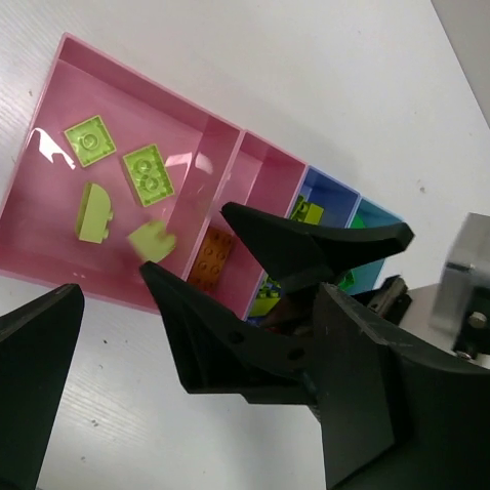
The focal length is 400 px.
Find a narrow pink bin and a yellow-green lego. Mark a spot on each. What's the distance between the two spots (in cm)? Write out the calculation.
Narrow pink bin: at (217, 164), depth ≈ 34.3 cm
Yellow-green lego: at (94, 212), depth ≈ 33.0 cm
Offset across the image ≈ 11.0 cm
Depth offset = 34.3 - 33.0 = 1.3 cm
Distance = sqrt(offset across the image^2 + depth offset^2) = sqrt(11.0^2 + 1.3^2) = 11.1 cm
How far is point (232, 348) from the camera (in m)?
0.19
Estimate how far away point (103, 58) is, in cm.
28.0
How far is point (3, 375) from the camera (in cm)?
9.6
